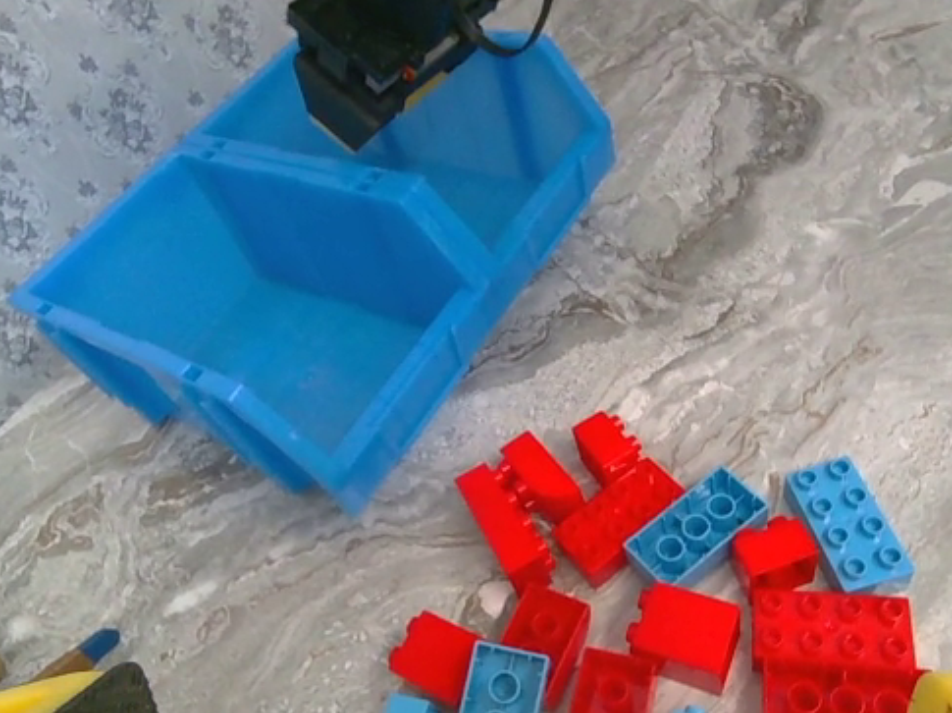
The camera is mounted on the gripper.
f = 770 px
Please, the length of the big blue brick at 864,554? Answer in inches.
About 2.5 in.
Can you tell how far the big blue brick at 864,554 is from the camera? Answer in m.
About 0.339 m.
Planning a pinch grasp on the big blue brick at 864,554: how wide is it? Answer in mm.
About 32 mm.
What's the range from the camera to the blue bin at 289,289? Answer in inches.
About 22.2 in.
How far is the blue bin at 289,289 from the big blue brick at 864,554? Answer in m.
About 0.421 m.
